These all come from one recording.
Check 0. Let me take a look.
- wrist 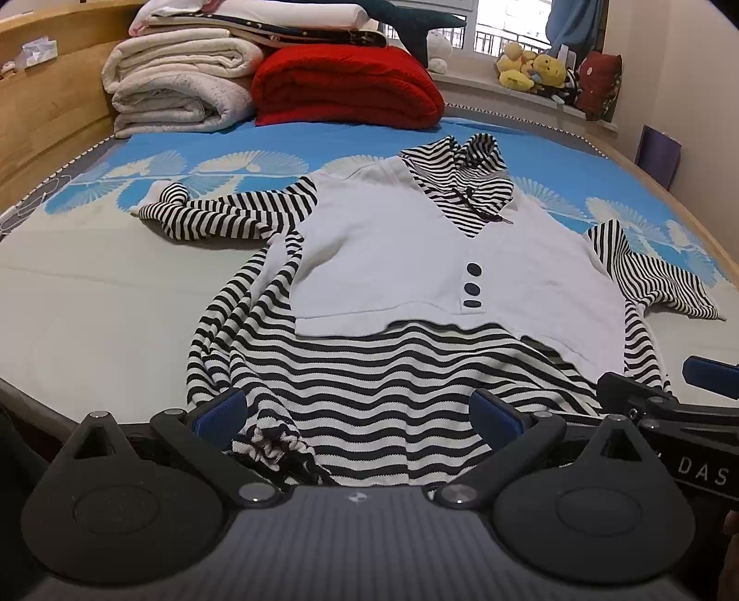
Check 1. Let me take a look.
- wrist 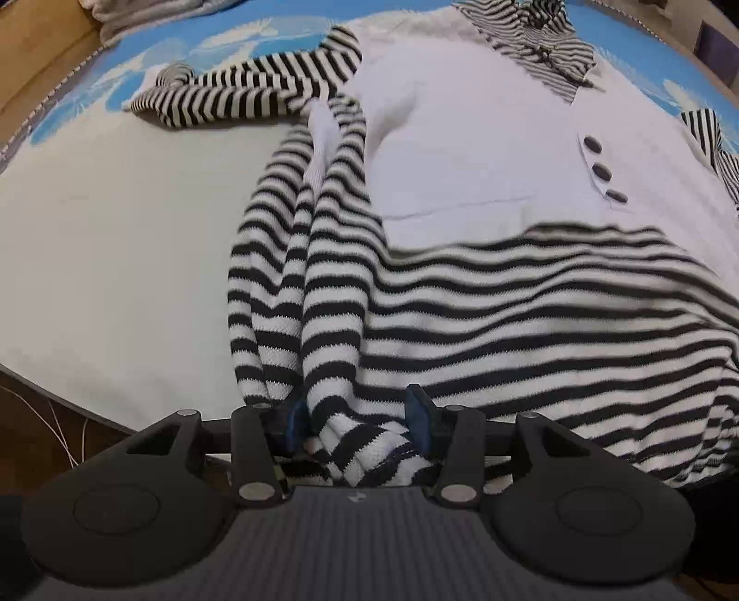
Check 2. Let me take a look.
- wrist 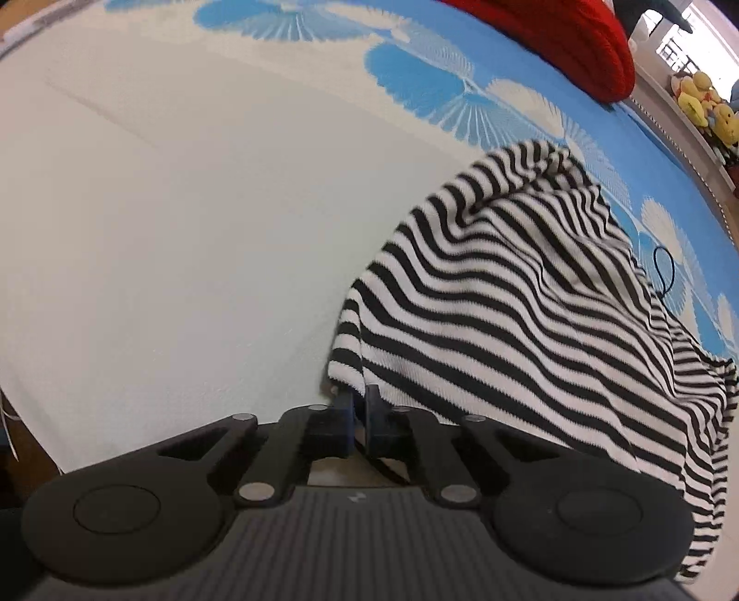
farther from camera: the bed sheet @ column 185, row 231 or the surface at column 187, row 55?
The surface at column 187, row 55.
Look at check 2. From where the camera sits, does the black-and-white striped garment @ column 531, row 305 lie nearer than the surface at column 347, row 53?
Yes.
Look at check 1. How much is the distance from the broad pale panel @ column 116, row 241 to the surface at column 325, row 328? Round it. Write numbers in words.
Twenty-two centimetres.
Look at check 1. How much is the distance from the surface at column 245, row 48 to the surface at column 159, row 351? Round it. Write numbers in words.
Forty-eight centimetres.
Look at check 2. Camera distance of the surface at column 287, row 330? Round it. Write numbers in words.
Eighteen centimetres.
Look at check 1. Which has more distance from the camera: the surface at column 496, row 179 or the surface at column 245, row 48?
The surface at column 245, row 48.
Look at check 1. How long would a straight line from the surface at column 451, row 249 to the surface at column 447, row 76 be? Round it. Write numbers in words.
Twenty-two centimetres.
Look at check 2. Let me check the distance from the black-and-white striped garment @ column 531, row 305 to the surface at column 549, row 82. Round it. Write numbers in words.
Fifty-eight centimetres.
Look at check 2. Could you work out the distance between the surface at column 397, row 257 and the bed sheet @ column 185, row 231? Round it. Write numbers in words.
Thirteen centimetres.
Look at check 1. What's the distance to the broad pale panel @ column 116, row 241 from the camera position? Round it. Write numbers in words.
Twenty-three centimetres.
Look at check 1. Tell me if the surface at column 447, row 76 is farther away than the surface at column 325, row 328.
Yes.
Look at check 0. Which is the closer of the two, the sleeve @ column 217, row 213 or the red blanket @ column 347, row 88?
The sleeve.
